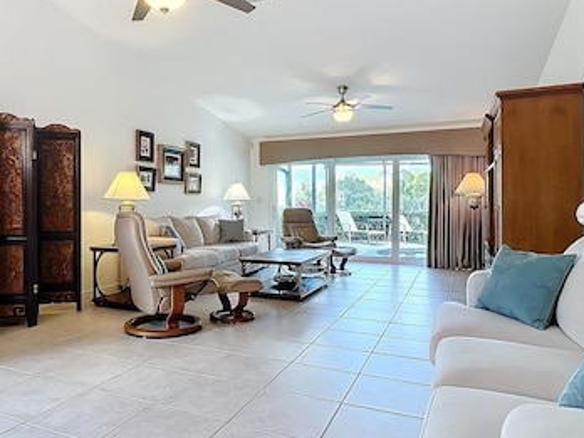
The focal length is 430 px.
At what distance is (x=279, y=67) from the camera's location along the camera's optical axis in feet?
17.7

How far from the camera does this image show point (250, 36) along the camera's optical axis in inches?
183

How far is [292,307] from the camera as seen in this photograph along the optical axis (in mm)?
4407

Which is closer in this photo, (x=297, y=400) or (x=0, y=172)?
(x=297, y=400)

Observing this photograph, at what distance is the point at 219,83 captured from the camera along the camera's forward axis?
5.96 m

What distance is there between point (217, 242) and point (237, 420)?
15.1ft

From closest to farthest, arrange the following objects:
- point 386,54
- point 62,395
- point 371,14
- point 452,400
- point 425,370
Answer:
point 452,400 → point 62,395 → point 425,370 → point 371,14 → point 386,54

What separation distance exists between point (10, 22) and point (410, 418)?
448 cm

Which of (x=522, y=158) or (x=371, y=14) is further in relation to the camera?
(x=371, y=14)

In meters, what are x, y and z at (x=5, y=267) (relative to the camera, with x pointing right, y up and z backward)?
(-2.48, -0.42, -3.45)

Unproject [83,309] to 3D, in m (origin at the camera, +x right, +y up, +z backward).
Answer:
(-2.18, -0.93, -4.23)

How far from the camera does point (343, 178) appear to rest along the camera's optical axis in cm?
831

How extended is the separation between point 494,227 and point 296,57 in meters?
2.83

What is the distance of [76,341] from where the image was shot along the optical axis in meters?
3.19

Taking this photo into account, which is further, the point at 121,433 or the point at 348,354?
the point at 348,354

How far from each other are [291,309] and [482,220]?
448 cm

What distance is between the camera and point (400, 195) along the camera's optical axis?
7956 mm

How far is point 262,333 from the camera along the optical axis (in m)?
3.52

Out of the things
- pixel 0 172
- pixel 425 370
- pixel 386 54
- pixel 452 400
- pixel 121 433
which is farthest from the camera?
pixel 386 54

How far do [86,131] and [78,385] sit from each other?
10.2 feet

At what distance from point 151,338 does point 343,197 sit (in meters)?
5.60

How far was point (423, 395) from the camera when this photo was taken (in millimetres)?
2485

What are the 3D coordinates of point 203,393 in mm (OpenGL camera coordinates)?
(-507, -969, -2372)
